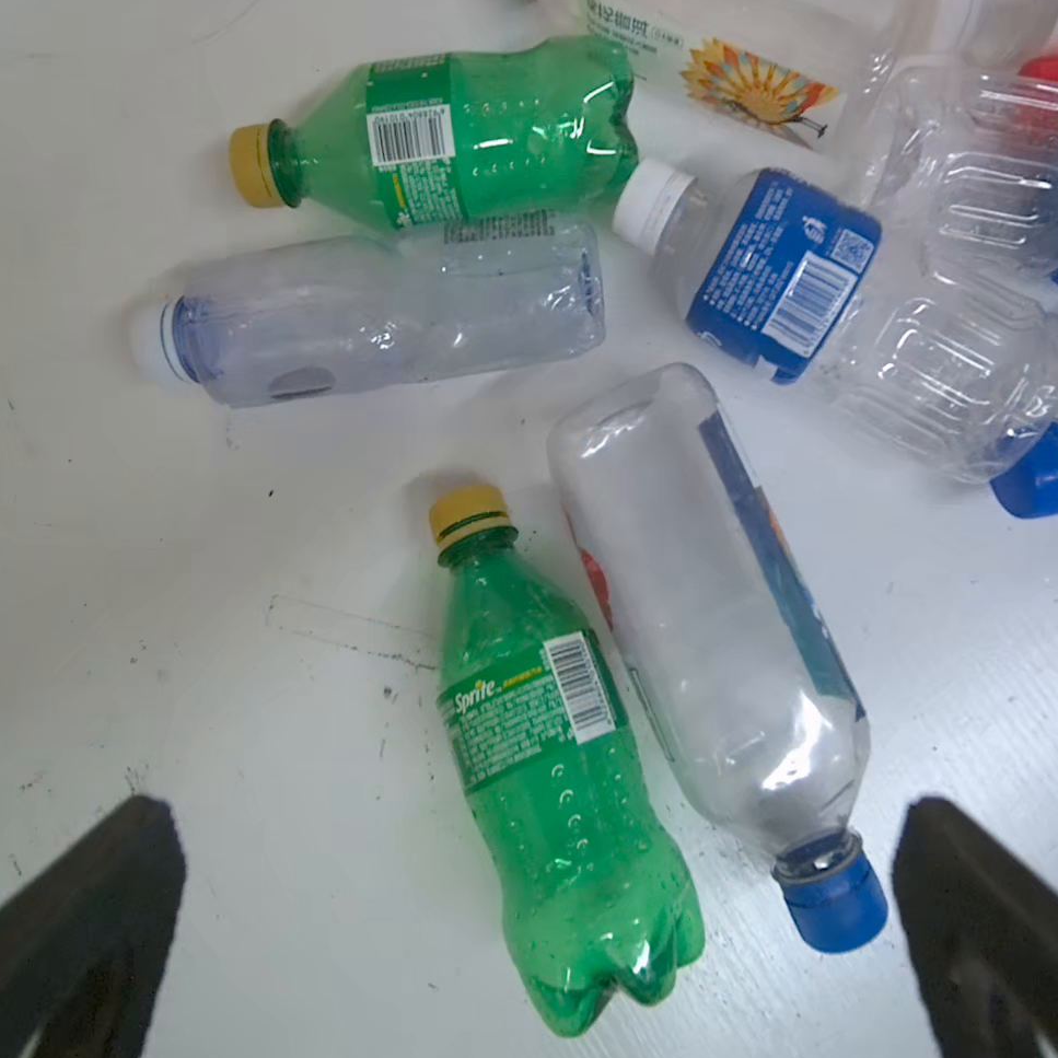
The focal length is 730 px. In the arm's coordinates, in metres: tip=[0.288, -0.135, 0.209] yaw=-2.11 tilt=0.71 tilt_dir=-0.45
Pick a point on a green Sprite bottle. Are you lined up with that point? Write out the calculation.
Green Sprite bottle: at (515, 677)
Spot straight below the gripper: (569, 708)
Error right in the picture ≈ -0.017 m
Error up in the picture ≈ 0.009 m
Picture right, in the arm's axes = (cos(yaw), sin(yaw)) = (cos(-2.11), sin(-2.11)) = (-0.513, -0.858)
Picture up, in the arm's axes = (-sin(yaw), cos(yaw)) = (0.858, -0.513)
Move = error right × picture right + error up × picture up = -0.017 × (-0.513, -0.858) + 0.009 × (0.858, -0.513) = (0.016, 0.010) m
Target = tip + move = (0.288, -0.135) + (0.016, 0.010) = (0.304, -0.125) m
Distance to move = √(0.016² + 0.010²) = 0.019 m
Lined up (within 0.02 m)? 0.019 < 0.02, so yes
